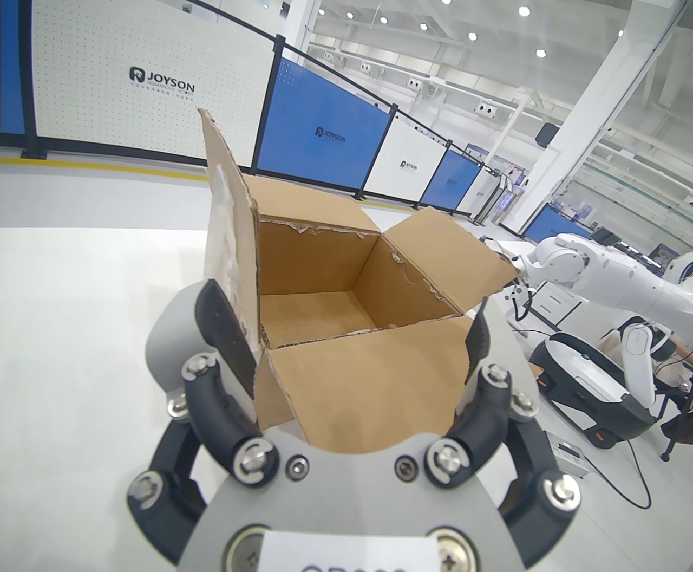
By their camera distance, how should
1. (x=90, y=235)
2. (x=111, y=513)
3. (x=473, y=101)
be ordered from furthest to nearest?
1. (x=473, y=101)
2. (x=90, y=235)
3. (x=111, y=513)

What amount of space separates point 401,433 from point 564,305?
3.113 metres

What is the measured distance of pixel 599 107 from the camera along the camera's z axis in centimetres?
371.0

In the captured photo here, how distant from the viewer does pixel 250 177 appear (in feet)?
1.442

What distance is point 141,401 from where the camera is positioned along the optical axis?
277 mm

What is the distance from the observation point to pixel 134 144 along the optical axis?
1.797 metres

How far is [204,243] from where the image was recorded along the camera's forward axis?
53.0 cm

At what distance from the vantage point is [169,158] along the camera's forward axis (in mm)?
1983

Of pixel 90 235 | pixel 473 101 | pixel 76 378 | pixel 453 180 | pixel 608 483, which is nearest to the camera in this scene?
pixel 76 378

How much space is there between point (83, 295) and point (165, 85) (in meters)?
2.173

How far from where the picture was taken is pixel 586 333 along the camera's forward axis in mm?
2401

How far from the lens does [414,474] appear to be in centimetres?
5.9

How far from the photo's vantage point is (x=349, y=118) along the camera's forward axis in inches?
106.88

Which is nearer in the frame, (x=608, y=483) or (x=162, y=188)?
(x=608, y=483)

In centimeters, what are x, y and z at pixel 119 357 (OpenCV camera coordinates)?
(-28.5, 8.6, 30.0)

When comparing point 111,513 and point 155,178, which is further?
point 155,178

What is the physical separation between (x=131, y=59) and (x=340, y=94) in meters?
1.682

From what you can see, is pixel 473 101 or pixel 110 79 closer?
pixel 110 79

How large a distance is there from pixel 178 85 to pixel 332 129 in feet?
4.660

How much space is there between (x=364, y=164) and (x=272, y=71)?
147.2 cm

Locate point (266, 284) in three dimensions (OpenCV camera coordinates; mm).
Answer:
(-155, -4, 465)

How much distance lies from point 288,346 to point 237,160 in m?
2.661

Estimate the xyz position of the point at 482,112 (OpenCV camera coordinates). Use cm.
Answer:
(271.1, -365.1, 524.5)
